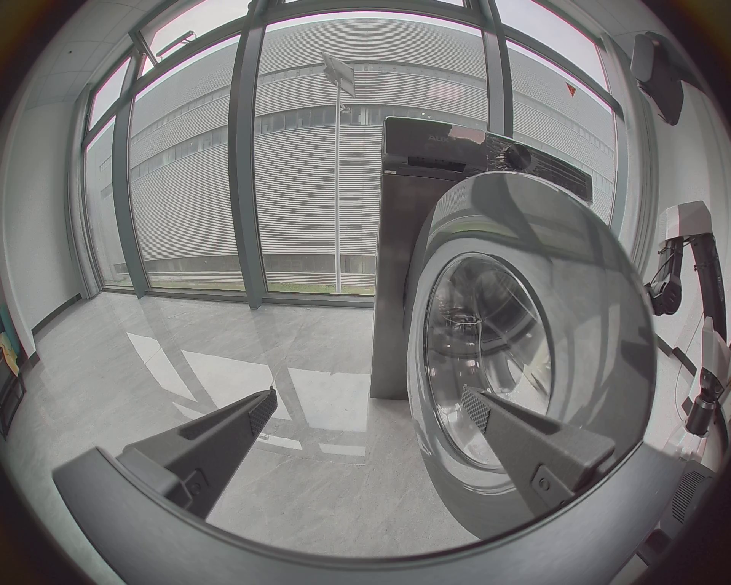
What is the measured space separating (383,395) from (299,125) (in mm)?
1398

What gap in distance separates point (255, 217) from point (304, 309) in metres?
0.673

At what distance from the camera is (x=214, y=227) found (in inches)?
44.45

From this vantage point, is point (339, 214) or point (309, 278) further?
point (309, 278)

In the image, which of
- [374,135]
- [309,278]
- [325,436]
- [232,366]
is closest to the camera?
[325,436]

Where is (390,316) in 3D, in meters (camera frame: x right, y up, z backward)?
(0.067, -0.062, -0.505)

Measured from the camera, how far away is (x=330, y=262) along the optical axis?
124.2 cm

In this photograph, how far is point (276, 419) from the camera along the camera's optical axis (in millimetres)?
581

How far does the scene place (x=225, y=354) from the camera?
839 mm

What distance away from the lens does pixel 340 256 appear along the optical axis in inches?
48.20

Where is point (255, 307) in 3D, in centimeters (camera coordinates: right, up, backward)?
(-74.2, -10.5, -124.0)

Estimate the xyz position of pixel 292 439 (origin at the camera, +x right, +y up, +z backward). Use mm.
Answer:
(-230, -471, -524)

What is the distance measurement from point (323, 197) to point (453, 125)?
0.896m

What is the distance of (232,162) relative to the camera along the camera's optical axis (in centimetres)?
84.4

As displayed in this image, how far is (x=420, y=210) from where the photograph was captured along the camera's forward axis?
387mm

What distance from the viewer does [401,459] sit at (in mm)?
481

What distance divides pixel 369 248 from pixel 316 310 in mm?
517

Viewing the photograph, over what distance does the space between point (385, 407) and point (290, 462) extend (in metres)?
0.367

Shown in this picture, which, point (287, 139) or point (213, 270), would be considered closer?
point (287, 139)

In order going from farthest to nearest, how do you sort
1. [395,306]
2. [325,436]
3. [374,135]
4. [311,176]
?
[311,176], [374,135], [325,436], [395,306]

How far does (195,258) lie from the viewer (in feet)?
4.035

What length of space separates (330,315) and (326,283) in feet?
0.746
